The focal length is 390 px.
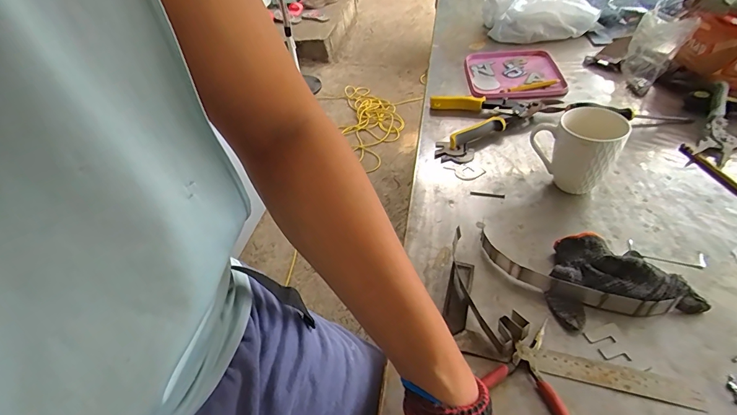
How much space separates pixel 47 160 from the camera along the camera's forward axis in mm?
172

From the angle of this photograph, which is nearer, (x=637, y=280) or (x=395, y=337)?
(x=395, y=337)

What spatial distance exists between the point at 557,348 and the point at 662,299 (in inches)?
4.80

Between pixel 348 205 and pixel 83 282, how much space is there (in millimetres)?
172

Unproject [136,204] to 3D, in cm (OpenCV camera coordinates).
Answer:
(-11.8, -0.2, 20.1)

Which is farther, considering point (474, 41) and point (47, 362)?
point (474, 41)

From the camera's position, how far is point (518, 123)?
0.74 metres

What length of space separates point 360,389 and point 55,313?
0.30m

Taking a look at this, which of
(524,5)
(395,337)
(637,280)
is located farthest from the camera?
(524,5)

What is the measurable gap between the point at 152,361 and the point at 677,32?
3.309 ft

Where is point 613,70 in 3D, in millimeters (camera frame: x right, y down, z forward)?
(515, -289, 830)

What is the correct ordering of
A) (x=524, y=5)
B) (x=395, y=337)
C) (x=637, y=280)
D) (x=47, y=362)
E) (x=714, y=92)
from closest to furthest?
(x=47, y=362) → (x=395, y=337) → (x=637, y=280) → (x=714, y=92) → (x=524, y=5)

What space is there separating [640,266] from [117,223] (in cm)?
49.1

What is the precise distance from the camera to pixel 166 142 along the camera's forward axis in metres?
0.22

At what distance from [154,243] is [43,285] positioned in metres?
0.05

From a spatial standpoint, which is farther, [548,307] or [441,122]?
[441,122]

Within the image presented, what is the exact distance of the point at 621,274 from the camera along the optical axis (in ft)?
1.44

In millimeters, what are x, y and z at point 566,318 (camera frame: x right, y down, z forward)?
(220, 122, 437)

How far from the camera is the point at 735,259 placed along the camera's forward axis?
47.7 centimetres

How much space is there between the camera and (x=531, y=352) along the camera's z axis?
407 millimetres

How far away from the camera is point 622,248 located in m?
0.52

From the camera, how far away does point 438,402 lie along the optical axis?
0.26 metres

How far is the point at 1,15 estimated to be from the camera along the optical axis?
0.15 meters
